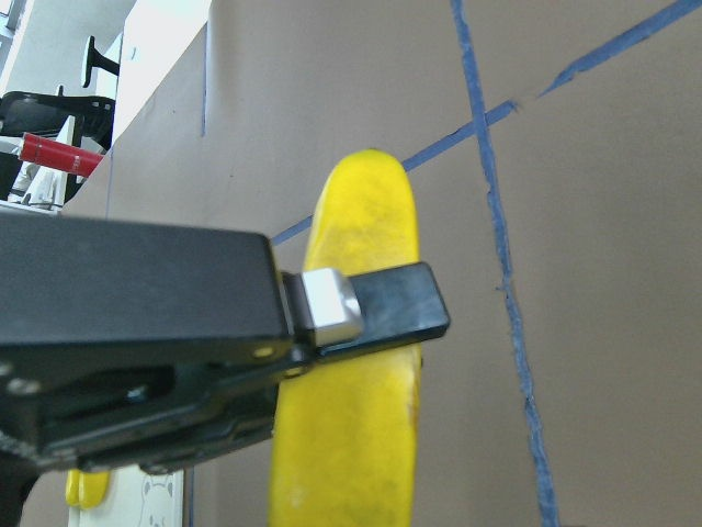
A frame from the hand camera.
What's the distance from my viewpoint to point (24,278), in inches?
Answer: Around 3.2 inches.
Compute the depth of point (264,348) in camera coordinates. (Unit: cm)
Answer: Estimated at 10.2 centimeters.
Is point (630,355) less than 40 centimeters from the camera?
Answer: Yes.
